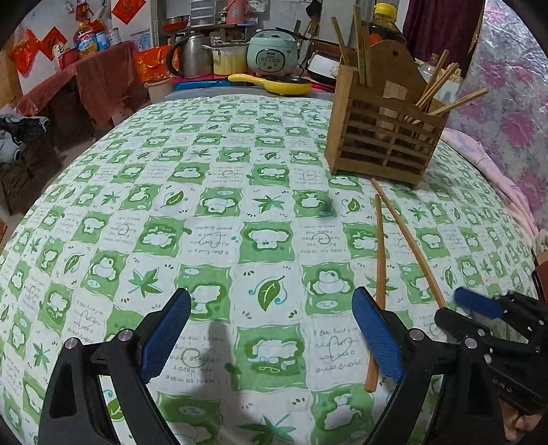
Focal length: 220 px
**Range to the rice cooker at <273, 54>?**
66.3 cm

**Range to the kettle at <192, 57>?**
69.7 cm

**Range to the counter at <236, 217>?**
19.7 cm

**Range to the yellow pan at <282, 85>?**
54.5 cm

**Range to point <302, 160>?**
28.2 cm

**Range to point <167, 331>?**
8.0 cm

